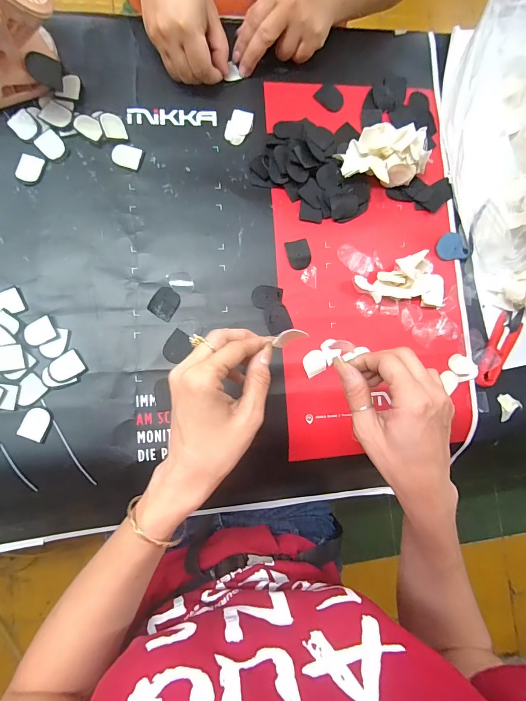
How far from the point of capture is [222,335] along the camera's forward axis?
0.857ft

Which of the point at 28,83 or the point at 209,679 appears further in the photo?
the point at 28,83

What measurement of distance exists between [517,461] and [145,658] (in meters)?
1.32

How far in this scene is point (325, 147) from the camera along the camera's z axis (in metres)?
0.39

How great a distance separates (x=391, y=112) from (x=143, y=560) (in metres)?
0.54

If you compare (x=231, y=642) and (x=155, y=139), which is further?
(x=155, y=139)

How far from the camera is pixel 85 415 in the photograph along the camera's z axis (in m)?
0.34

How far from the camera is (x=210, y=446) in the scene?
0.23m

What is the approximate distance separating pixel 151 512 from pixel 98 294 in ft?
0.74

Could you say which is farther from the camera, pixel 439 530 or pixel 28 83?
pixel 28 83

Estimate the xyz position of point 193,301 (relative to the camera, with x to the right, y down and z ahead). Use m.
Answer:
(-0.076, -0.054, 0.365)

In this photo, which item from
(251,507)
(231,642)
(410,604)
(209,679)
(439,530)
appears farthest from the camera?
(251,507)

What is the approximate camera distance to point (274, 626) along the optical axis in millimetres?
230

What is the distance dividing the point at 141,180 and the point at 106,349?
191mm

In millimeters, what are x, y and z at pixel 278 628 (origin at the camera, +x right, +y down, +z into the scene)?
(10, 190, 227)

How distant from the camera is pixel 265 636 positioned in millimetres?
222

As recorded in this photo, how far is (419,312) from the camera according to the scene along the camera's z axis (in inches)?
15.38

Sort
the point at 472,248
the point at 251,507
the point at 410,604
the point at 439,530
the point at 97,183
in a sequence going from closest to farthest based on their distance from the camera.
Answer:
the point at 439,530 → the point at 410,604 → the point at 97,183 → the point at 472,248 → the point at 251,507

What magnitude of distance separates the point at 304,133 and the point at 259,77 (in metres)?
0.09

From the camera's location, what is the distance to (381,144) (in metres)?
0.37

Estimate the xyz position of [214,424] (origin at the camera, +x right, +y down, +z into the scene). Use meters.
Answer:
(-0.034, 0.052, 0.234)

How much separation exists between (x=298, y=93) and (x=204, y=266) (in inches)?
9.54

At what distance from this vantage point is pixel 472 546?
114.3cm
